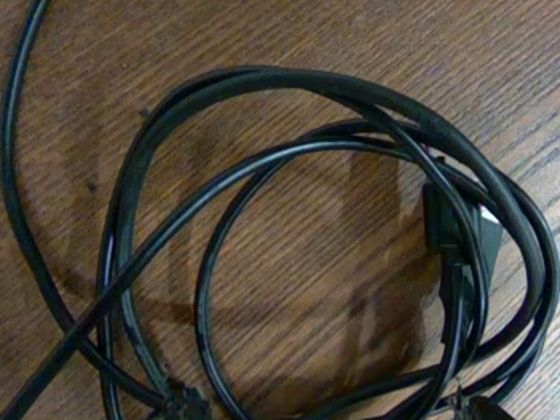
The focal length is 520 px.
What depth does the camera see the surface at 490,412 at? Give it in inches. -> 3.1
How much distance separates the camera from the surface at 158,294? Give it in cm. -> 14.3
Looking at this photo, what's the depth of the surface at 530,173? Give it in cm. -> 15.6
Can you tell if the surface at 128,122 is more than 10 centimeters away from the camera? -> Yes
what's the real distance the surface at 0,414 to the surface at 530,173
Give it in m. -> 0.163
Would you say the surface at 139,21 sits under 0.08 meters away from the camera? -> No
